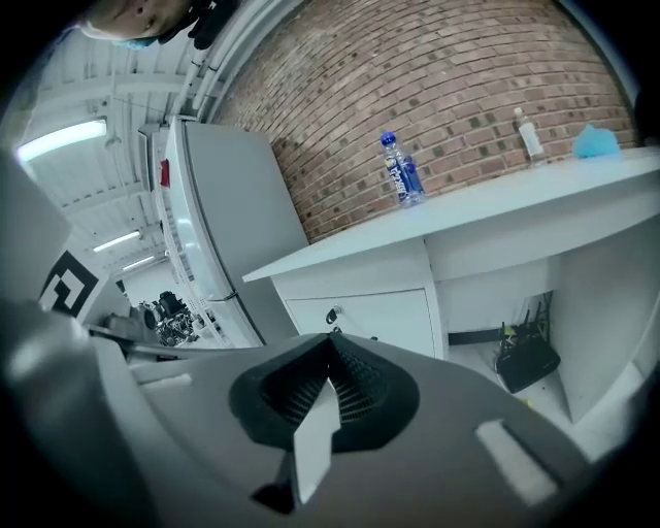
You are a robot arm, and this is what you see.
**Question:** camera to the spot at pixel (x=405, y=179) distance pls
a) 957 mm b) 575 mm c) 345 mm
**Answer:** c)

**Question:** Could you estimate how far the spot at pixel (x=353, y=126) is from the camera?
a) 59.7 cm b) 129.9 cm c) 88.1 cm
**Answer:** a)

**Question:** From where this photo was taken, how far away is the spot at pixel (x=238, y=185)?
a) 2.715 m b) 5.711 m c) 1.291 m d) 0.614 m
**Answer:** d)

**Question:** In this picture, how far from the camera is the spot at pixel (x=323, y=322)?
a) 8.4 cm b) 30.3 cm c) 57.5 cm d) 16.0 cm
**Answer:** b)

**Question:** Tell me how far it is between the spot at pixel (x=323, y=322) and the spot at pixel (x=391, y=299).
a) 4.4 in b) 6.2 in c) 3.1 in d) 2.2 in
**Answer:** b)

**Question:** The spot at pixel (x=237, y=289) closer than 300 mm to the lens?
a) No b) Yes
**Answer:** a)

